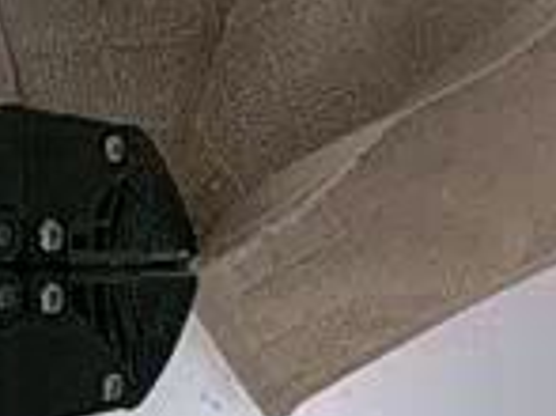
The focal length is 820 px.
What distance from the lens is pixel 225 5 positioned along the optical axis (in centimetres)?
30.1

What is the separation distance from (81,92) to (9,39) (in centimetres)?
2.6

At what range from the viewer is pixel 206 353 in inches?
13.68

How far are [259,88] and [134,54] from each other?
0.140 ft

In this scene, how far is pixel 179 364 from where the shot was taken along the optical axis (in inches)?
13.66

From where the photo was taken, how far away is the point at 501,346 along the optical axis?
1.230 feet

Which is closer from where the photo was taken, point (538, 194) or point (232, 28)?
point (232, 28)

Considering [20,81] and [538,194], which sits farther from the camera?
[538,194]

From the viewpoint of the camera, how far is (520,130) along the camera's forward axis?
0.333 meters

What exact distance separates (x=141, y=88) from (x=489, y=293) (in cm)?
16.6

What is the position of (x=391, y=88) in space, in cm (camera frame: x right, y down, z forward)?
(4.4, -4.5, 31.5)

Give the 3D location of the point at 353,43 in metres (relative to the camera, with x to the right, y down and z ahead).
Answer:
(0.029, -0.060, 0.308)

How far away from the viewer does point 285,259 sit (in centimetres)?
33.5

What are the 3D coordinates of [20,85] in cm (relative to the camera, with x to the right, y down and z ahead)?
(-8.2, -4.0, 30.1)

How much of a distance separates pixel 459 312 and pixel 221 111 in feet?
0.450

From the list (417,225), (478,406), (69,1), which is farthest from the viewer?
(478,406)

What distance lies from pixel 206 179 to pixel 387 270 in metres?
0.083

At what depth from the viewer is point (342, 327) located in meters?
0.349

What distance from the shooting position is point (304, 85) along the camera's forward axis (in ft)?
1.014

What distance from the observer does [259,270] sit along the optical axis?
0.335 meters

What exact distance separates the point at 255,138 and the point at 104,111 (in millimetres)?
52

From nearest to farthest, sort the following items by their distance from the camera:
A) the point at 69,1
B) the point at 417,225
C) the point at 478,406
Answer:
the point at 69,1 → the point at 417,225 → the point at 478,406

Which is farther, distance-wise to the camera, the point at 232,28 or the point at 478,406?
the point at 478,406
